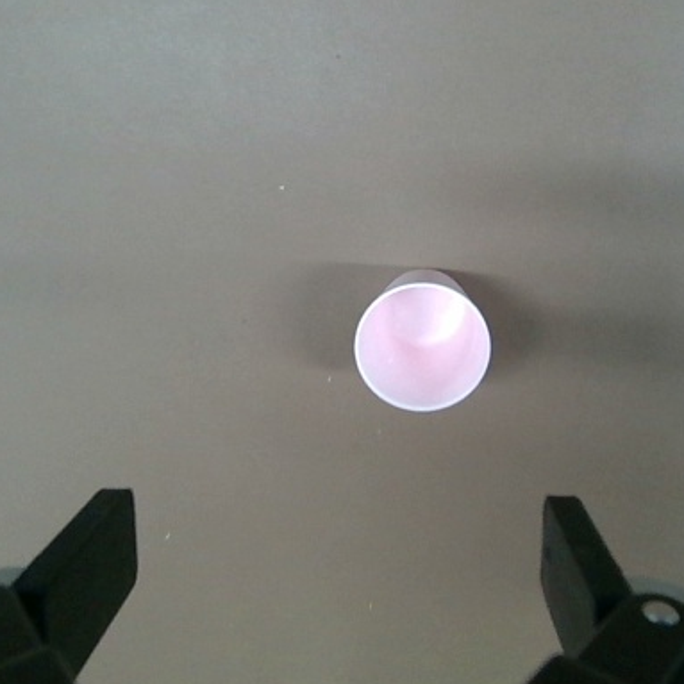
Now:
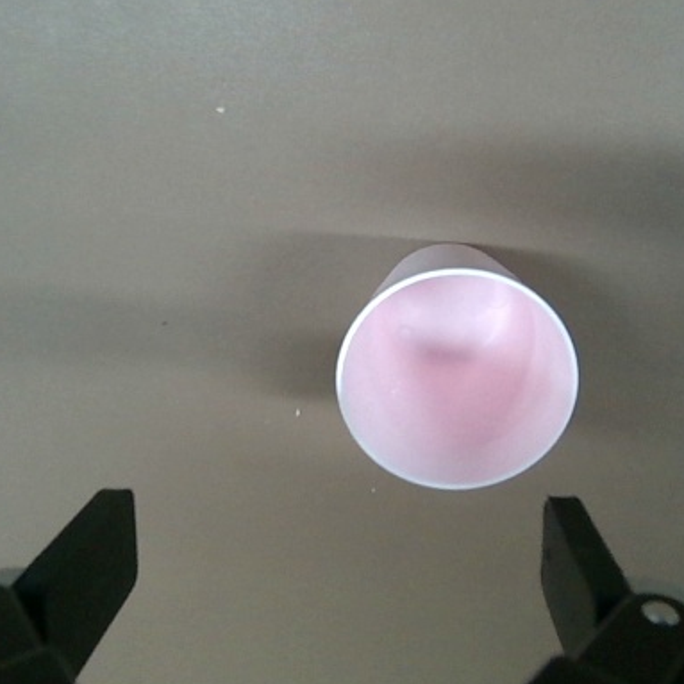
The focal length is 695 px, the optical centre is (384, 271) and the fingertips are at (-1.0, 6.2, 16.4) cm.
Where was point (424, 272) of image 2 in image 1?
[410, 283]
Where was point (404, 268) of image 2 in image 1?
[397, 282]
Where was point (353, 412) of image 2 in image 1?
[366, 366]
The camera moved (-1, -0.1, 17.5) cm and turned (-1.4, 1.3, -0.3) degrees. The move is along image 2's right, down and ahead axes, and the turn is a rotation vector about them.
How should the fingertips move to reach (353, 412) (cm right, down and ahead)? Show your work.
Match in image 1: (366, 366)
Lens distortion: small
With the camera's turn undone = (366, 366) rotated by (1.4, -1.3, 0.3) degrees = (350, 349)
Shift in y = 349 − 412 = -63 px
Pixels from centre = 349 − 271 = 78 px
Depth = (focal length × move down − pixels from centre × move ahead) ÷ shift = (695 × (-0.1) − 78 × 17.5) ÷ (-63) = (-69.5 − 1365) ÷ (-63) = -1434.5 ÷ (-63) = 22.8 cm
Right of the camera = (x − centre x) × depth ÷ focal length = (353 − 384) × 22.8 ÷ 695 = -1.0 cm
Down from the camera = (y − centre y) × depth ÷ focal length = (412 − 271) × 22.8 ÷ 695 = 4.6 cm
Offset = (right, down, depth) − fingertips = (-1.0, 4.6, 22.8) − (-1.0, 6.2, 16.4) = (0.0, -1.6, 6.4) cm
Between the fingers? no
